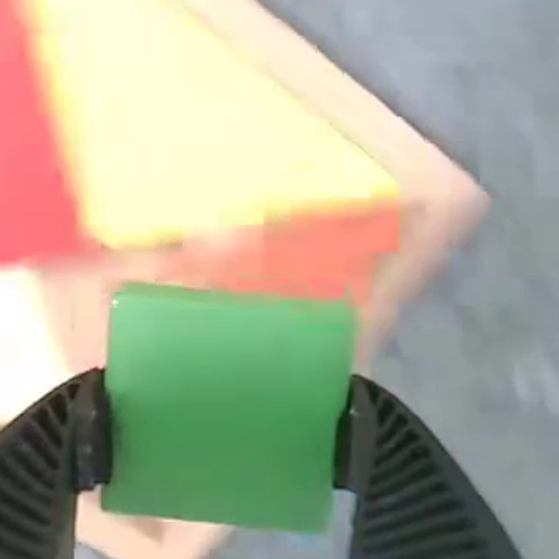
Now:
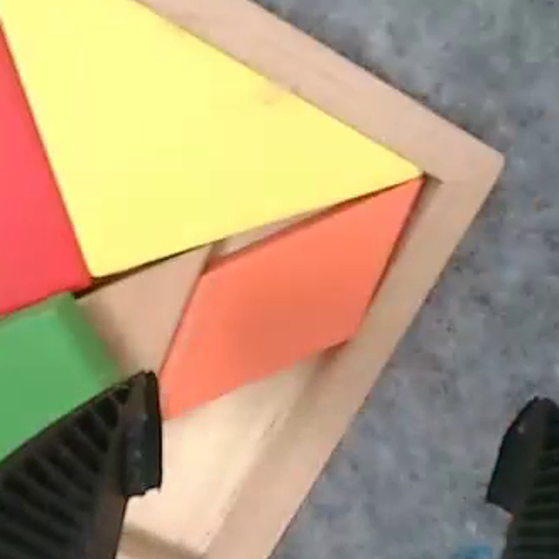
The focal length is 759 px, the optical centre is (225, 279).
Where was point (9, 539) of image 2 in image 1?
on the gripper
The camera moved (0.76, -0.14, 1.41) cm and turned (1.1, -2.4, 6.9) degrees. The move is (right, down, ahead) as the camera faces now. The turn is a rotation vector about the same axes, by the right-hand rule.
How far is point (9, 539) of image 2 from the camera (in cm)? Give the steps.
In image 1: it moves with the camera, so can't triangulate
Depth by eye ≈ 8.9 cm
